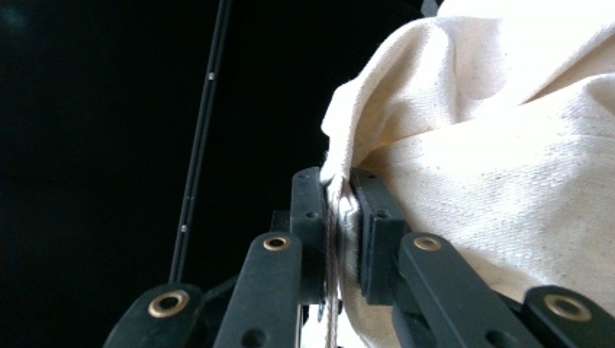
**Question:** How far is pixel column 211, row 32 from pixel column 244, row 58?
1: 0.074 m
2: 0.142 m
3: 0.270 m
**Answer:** 2

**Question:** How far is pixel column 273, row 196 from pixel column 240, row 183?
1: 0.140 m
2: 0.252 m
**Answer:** 1

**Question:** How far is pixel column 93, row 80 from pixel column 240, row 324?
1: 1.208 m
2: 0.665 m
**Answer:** 1

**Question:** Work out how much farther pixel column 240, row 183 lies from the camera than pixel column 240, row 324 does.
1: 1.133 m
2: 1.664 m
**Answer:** 1

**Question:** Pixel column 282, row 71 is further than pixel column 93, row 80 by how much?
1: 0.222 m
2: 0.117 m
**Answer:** 1

